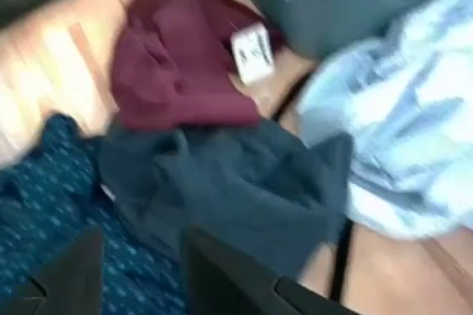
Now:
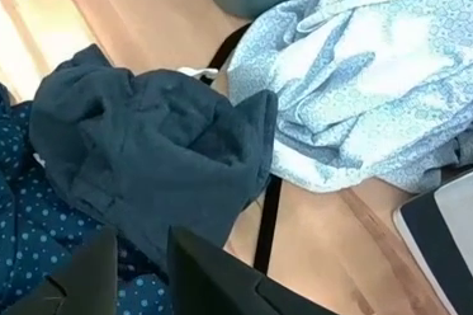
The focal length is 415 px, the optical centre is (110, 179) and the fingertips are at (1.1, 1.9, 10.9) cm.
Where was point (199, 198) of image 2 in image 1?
[270, 236]
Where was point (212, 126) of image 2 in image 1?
[285, 166]
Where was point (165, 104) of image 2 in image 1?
[238, 144]
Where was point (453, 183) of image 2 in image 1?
out of view
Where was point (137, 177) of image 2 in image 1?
[209, 213]
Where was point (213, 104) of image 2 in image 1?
[286, 146]
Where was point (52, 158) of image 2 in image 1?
[122, 192]
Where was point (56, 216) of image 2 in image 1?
[126, 250]
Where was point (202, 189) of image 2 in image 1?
[274, 227]
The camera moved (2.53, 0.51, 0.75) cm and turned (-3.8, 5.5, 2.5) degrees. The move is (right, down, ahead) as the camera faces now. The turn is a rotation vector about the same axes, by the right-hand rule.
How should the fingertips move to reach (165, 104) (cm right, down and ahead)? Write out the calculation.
Same point in image 1: (238, 144)
Lens distortion: small
Without the rotation = (238, 144) rotated by (3.8, -5.5, -2.5) degrees = (194, 113)
Disparity in x = 194 − 165 = 29 px
Pixels from centre = 194 − 110 = 84 px
Depth = (focal length × move right − pixels from centre × move ahead) ÷ disparity = (415 × 2.53 − 84 × 0.75) ÷ 29 = (1049.95 − 63) ÷ 29 = 986.95 ÷ 29 = 34.0 cm
Right of the camera = (x − centre x) × depth ÷ focal length = (165 − 110) × 34.0 ÷ 415 = 4.5 cm
Down from the camera = (y − centre y) × depth ÷ focal length = (104 − 179) × 34.0 ÷ 415 = -6.1 cm
Offset = (right, down, depth) − fingertips = (4.5, -6.1, 34.0) − (1.1, 1.9, 10.9) = (3.4, -8.0, 23.1) cm
Between the fingers? no
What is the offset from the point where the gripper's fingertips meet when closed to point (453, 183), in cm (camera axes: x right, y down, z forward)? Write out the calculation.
Same point in image 1: out of view, so can't triangulate
Depth by eye ≈ 25.2 cm
Right of the camera ≈ 21.2 cm
Down from the camera ≈ 0.3 cm
Offset = (right, down, depth) − fingertips = (21.2, 0.3, 25.2) − (1.1, 1.9, 10.9) = (20.1, -1.6, 14.3) cm
Between the fingers? no
